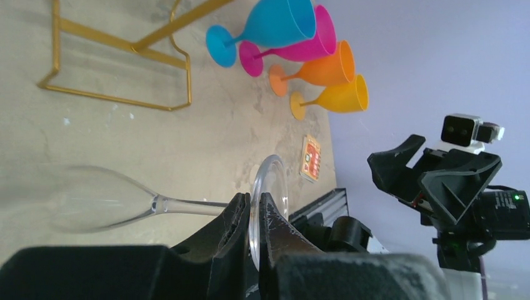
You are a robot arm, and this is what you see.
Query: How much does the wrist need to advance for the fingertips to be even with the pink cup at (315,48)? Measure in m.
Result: 0.343 m.
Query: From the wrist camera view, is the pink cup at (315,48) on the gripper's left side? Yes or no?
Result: No.
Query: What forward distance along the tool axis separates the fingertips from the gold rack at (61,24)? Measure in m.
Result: 0.169 m.
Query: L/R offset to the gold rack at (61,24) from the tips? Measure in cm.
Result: Left 18.2 cm.
